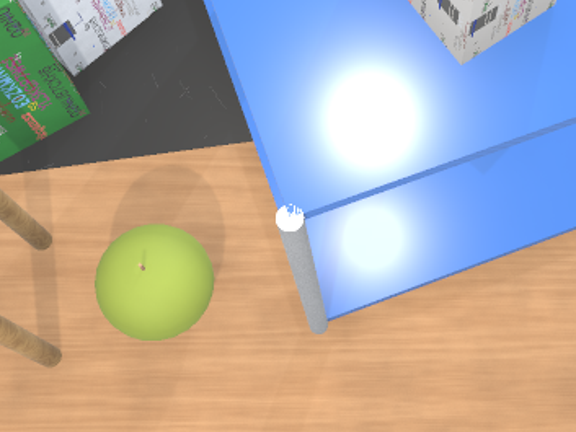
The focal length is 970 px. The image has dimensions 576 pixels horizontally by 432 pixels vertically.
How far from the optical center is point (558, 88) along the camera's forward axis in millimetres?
485

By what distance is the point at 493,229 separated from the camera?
2.399 feet

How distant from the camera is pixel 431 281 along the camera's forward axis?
0.727 meters

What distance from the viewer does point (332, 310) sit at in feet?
2.374

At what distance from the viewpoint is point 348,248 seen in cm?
73.7
